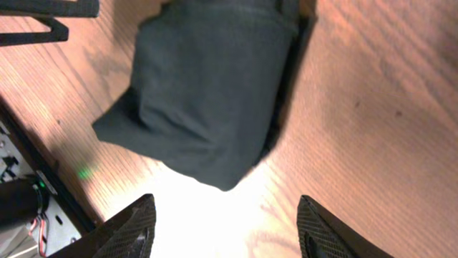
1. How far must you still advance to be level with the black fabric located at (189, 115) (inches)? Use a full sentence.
Depth-wise, along the approach, the black fabric located at (189, 115) lies in front of the fingers by 5.5 inches.
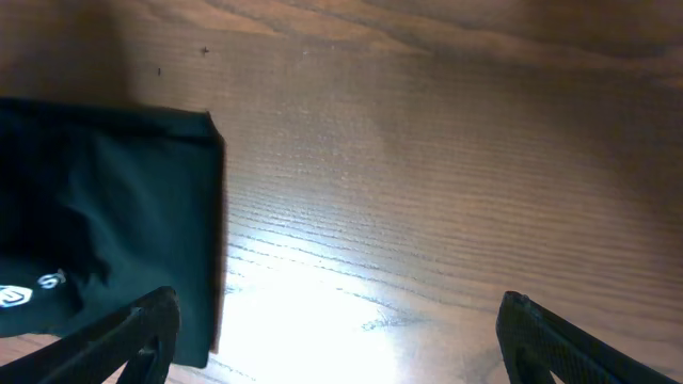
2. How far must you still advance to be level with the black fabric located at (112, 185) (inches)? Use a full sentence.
Depth-wise, along the approach, the black fabric located at (112, 185) lies in front of the fingers by 6.5 inches.
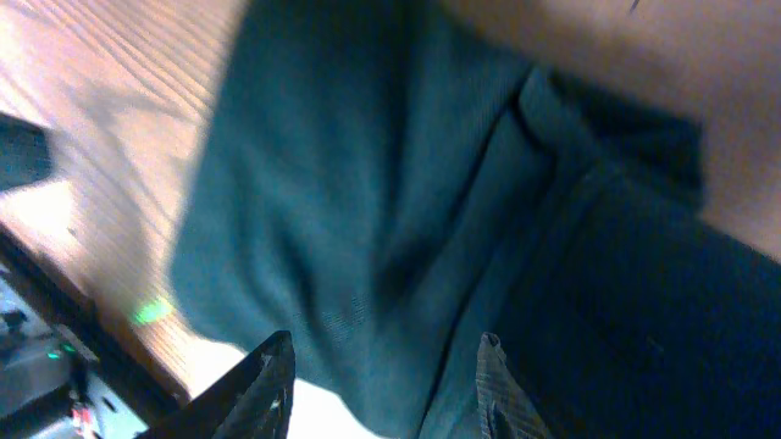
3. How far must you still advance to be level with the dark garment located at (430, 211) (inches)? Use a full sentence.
Depth-wise, along the approach, the dark garment located at (430, 211) lies in front of the fingers by 3.5 inches.
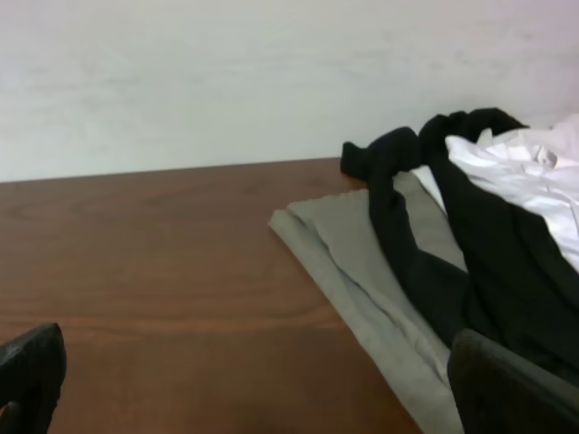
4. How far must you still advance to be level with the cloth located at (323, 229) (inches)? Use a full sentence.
Depth-wise, along the approach, the cloth located at (323, 229) lies in front of the fingers by 11.6 inches.
